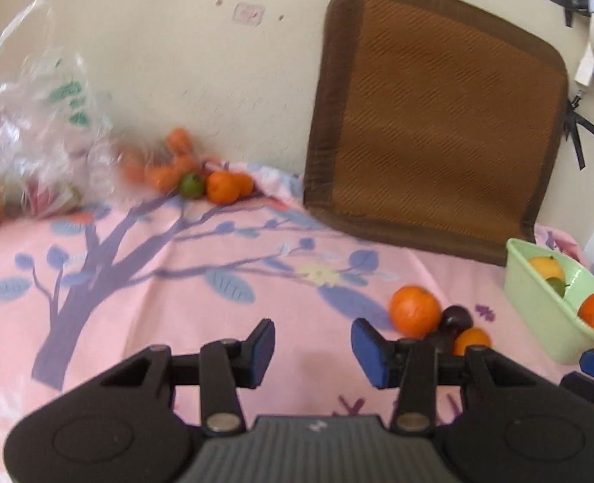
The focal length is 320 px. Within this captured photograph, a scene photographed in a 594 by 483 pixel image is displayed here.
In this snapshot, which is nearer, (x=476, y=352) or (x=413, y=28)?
(x=476, y=352)

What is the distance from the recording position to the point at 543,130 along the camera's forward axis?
34.8 centimetres

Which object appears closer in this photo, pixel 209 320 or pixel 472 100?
pixel 209 320

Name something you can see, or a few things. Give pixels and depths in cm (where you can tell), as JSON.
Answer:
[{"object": "crumpled clear plastic bag", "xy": [31, 128]}, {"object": "pink tree-print sheet", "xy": [181, 279], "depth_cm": 21.4}, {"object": "green fruit", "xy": [192, 186], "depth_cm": 32.1}, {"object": "brown woven mat", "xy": [435, 128], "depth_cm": 36.2}, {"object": "light green basin", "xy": [538, 300], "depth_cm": 23.6}]

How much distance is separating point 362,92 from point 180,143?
22.3 centimetres

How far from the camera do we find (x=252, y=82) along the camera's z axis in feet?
1.142

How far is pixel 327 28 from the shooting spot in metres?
0.306

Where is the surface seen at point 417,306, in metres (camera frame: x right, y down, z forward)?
(0.081, 0.043, 0.202)

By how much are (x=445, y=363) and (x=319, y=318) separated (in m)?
0.128

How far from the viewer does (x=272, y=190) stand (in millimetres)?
374

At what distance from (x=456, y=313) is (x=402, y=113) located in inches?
10.09

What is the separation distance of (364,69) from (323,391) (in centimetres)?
33.6

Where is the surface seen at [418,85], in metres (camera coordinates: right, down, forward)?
(0.145, -0.192, 0.338)

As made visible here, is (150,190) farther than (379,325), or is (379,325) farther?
(150,190)

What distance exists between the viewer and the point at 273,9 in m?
0.300

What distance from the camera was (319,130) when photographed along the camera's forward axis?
0.373m

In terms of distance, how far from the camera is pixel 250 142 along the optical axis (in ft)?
1.278

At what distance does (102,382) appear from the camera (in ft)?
0.230
